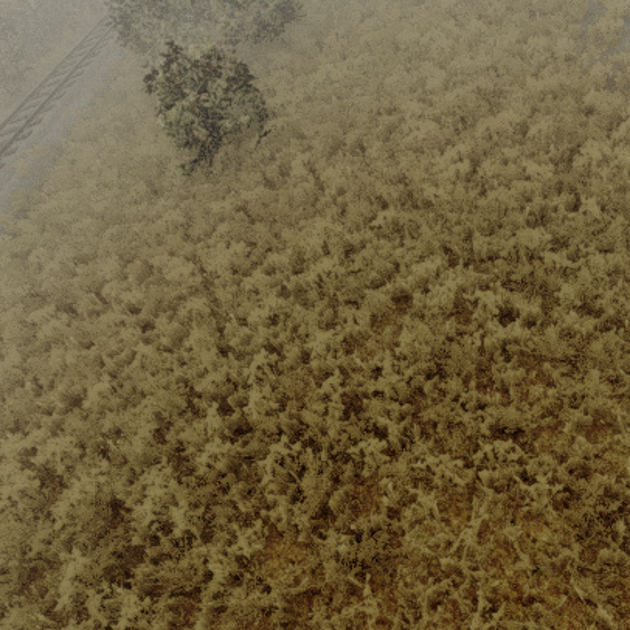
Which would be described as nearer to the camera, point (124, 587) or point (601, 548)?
point (601, 548)

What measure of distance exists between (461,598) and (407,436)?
78.7 inches

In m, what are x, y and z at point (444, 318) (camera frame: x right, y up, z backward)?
(2.09, -0.05, -7.75)

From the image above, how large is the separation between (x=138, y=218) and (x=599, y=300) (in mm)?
10554

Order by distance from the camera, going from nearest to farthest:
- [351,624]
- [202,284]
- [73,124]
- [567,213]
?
[351,624], [567,213], [202,284], [73,124]

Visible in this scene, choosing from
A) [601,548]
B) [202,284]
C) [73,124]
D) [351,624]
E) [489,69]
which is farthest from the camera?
[73,124]

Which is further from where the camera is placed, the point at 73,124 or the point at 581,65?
the point at 73,124

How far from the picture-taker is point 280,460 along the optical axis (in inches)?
288

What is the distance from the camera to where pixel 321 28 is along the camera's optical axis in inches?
659

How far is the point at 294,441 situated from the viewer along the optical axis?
7410 mm

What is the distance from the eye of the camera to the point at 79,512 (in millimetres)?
7270

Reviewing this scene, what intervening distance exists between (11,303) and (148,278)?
3.52 m

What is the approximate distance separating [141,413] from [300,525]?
3.55 m

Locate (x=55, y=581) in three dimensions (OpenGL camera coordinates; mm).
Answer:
(-3565, -3677, -7490)

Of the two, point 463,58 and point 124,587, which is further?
point 463,58

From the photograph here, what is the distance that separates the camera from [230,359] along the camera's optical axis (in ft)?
28.2

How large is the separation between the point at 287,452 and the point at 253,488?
0.93m

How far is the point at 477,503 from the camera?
18.1ft

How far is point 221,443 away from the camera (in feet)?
25.4

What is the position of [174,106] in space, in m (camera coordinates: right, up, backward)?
(-3.22, 4.90, -11.70)

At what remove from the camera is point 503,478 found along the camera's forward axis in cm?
581

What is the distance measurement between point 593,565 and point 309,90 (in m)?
13.3

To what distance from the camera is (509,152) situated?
9.66m
